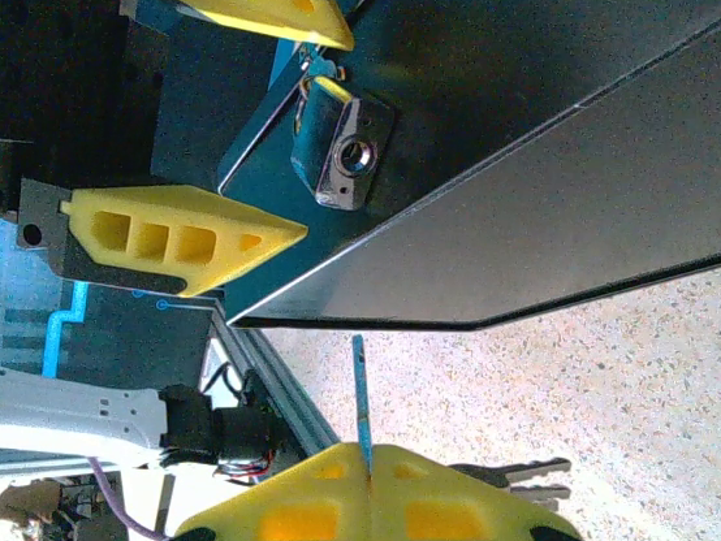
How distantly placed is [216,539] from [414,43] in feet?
0.377

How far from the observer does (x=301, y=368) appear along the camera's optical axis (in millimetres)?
560

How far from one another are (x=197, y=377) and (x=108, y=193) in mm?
812

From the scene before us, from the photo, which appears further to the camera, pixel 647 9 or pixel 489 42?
pixel 489 42

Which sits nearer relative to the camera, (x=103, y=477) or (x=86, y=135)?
(x=86, y=135)

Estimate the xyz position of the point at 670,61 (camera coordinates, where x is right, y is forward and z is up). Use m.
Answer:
(0.051, 0.083, 0.034)

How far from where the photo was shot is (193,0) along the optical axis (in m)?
0.137

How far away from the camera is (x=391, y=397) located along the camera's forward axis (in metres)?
0.413

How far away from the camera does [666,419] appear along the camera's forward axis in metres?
0.232

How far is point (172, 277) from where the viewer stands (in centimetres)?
14.7

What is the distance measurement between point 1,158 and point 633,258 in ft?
0.724

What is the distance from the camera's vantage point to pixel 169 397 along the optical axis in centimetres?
52.8

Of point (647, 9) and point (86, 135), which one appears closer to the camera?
point (647, 9)

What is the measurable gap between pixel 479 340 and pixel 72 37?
0.903ft

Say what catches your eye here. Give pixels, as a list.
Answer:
- key [361, 394]

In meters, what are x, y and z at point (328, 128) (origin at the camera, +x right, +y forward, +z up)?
(-0.008, 0.136, 0.038)

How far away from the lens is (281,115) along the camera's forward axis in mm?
177

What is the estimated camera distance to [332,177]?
0.136m
